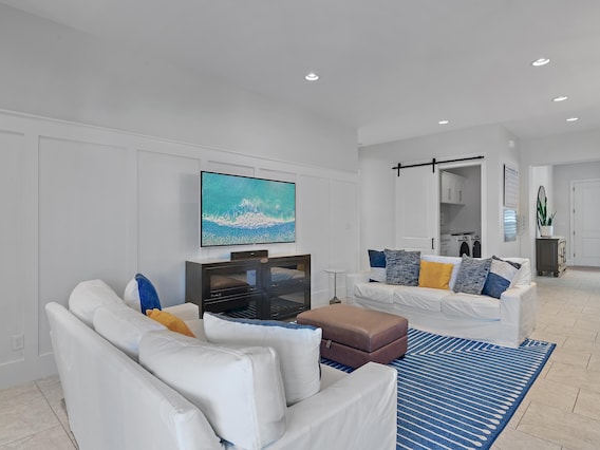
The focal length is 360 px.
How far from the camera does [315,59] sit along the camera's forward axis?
11.5 ft

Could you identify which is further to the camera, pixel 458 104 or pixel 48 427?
pixel 458 104

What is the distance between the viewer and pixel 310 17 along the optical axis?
2804mm

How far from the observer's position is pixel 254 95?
4.42 meters

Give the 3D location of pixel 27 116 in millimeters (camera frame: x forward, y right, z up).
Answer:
(2816, -2091, 834)

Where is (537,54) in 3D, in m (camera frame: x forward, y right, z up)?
(3.35, 2.28, 1.64)

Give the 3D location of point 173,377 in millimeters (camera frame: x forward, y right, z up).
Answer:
(1201, -419, -508)

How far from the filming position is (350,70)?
3.73 metres

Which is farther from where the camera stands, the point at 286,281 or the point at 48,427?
the point at 286,281

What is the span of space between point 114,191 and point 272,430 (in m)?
2.84

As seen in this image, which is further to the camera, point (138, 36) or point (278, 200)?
point (278, 200)

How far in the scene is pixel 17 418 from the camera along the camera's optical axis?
2323 millimetres

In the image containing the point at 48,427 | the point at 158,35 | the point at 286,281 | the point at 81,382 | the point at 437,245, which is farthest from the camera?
the point at 437,245

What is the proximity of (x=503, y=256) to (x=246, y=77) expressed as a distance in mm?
4995

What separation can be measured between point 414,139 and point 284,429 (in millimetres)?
6471

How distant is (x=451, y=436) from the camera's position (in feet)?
6.59

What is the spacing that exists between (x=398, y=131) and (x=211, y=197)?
12.7 feet

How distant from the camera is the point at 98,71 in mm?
3192

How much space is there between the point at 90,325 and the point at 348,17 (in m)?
2.75

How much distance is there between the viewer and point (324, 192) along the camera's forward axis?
5.34 meters

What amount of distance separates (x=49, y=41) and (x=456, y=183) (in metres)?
6.99

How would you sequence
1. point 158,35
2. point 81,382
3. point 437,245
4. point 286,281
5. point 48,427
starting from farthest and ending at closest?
1. point 437,245
2. point 286,281
3. point 158,35
4. point 48,427
5. point 81,382

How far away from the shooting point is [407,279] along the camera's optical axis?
4.34m
